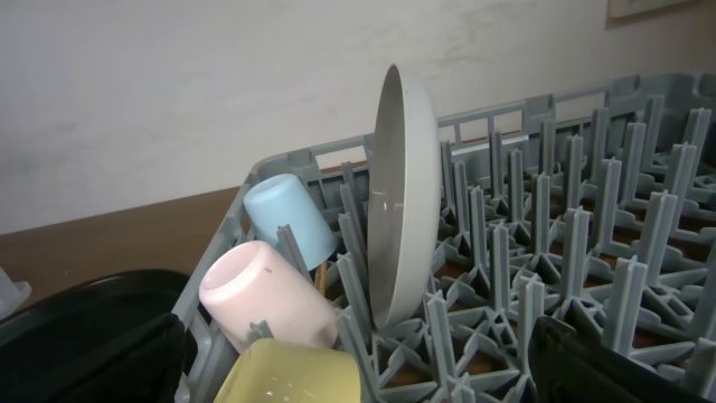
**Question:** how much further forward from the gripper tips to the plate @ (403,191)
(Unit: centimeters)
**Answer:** Estimated 8.6cm.

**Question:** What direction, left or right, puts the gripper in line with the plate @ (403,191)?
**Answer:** Hmm, right.

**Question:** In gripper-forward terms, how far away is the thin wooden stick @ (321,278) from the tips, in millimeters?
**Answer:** I'd say 205mm.

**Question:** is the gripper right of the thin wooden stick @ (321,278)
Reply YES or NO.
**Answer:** YES

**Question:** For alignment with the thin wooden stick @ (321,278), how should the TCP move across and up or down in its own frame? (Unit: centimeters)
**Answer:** Move 3.2cm left and 13.4cm down.

